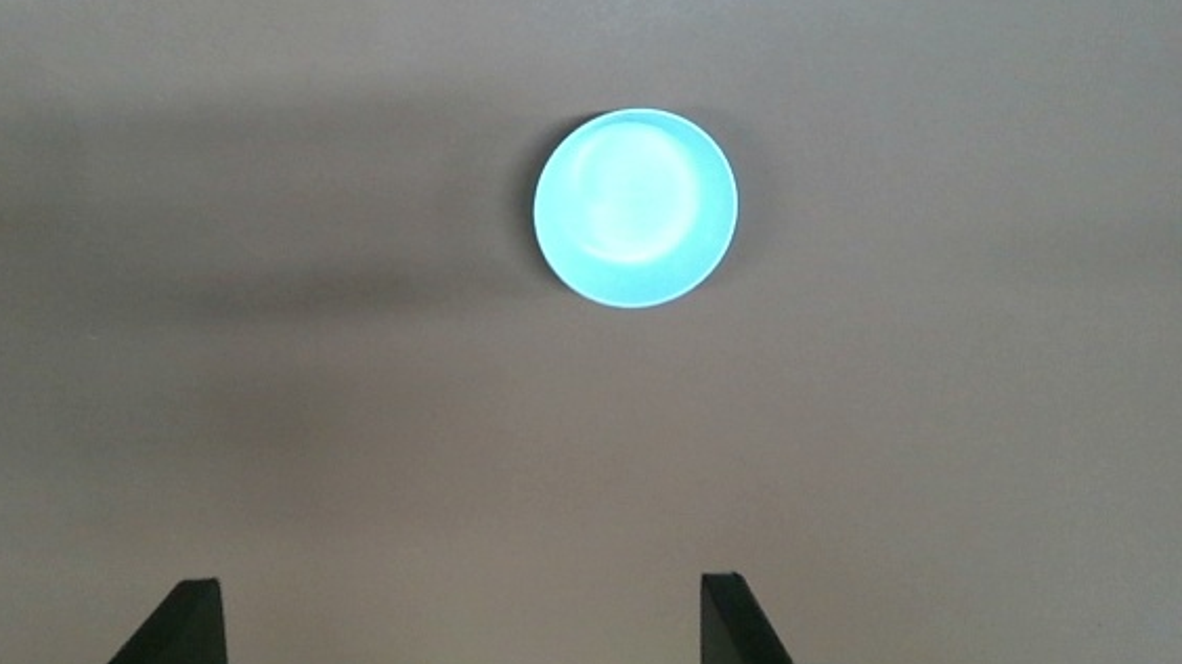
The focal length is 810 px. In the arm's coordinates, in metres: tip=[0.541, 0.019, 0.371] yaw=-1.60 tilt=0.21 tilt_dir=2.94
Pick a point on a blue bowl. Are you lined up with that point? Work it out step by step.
Blue bowl: pixel (633, 195)
Where the gripper would land: (513, 200)
Error right in the picture ~ 0.077 m
Error up in the picture ~ 0.004 m
Picture right, in the arm's axes = (cos(yaw), sin(yaw)) = (cos(-1.60), sin(-1.60)) = (-0.029, -1.000)
Picture up, in the arm's axes = (-sin(yaw), cos(yaw)) = (1.000, -0.029)
Move = error right * picture right + error up * picture up = 0.077 * (-0.029, -1.000) + 0.004 * (1.000, -0.029) = (0.002, -0.077) m
Goal = tip + move = (0.541, 0.019) + (0.002, -0.077) = (0.543, -0.058) m
Length of the move = sqrt(0.002**2 + (-0.077)**2) = 0.077 m
Lined up (within 0.02 m)? 0.077 >= 0.02, so no
